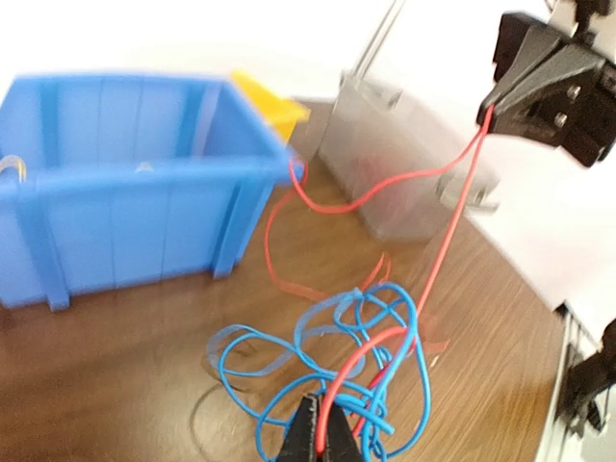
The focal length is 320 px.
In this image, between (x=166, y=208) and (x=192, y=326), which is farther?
(x=192, y=326)

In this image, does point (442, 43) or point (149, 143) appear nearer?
point (149, 143)

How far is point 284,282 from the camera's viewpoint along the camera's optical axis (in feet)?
0.96

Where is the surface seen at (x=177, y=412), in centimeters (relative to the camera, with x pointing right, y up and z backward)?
(-9.0, -11.1, -17.7)

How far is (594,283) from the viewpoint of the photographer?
0.48 m

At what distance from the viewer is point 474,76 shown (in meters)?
0.55

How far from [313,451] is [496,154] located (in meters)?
0.65

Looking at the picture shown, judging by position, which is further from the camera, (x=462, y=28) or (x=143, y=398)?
(x=462, y=28)

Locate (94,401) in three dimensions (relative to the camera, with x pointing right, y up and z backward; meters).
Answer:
(-0.140, -0.102, -0.154)

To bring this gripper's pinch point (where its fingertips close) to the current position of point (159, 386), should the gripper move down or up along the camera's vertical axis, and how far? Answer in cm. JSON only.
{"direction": "down", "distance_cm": 4.4}

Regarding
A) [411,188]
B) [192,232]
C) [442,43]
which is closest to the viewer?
[192,232]

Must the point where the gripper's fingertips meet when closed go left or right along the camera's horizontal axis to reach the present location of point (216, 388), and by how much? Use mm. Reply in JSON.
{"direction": "left", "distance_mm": 70}

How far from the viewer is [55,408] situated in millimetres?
137

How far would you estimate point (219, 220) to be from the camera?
0.22m

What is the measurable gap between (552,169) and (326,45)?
52.5cm

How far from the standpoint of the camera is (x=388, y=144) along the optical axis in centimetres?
35.1

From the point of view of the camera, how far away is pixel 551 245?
52.3cm

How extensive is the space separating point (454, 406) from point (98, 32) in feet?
2.07

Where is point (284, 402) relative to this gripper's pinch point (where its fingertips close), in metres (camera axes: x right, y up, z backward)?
(-0.024, -0.064, -0.120)

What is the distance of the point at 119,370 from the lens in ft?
0.58

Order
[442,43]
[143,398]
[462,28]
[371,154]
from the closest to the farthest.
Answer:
[143,398] < [371,154] < [462,28] < [442,43]

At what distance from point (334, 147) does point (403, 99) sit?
16.9 cm

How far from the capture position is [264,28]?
492 mm

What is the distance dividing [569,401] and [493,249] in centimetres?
30.5

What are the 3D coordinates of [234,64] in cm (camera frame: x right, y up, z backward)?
(-14.9, 32.1, -51.6)

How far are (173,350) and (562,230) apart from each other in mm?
655

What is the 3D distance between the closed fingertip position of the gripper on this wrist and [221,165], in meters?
0.14
